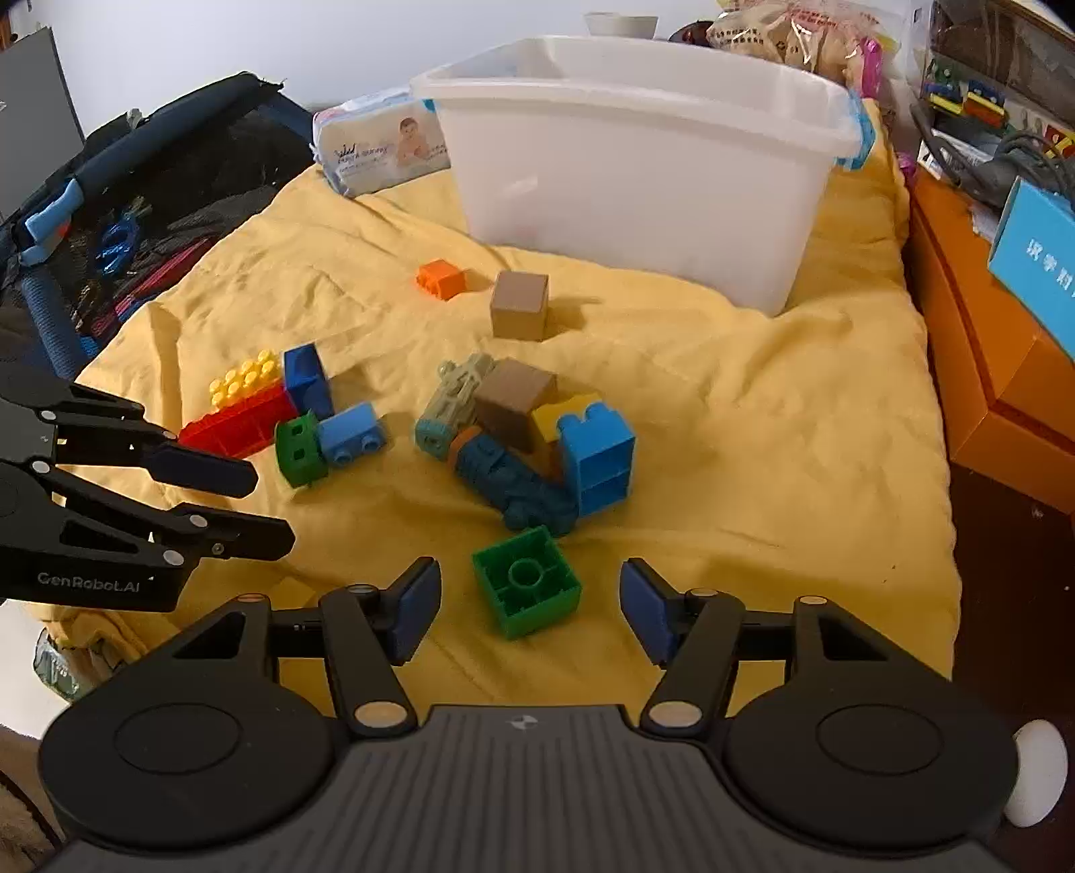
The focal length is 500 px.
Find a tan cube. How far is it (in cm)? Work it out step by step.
Position in the image: (519, 304)
Endpoints: (490, 303), (548, 308)
Size in the image = √((548 − 490)² + (308 − 303)²) = 58 px
Physical size ≈ 3.1 cm
Depth = focal length × physical size ÷ size in the image = 500 × 3.1 ÷ 58 = 26.7 cm
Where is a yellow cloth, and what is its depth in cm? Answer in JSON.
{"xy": [773, 430], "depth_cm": 22.5}
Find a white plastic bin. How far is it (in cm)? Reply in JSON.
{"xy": [646, 168], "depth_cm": 23.9}
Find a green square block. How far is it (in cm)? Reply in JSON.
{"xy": [526, 581], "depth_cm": 18.3}
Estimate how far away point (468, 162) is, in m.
0.291
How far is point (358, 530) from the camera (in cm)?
21.2
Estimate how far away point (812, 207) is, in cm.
21.3
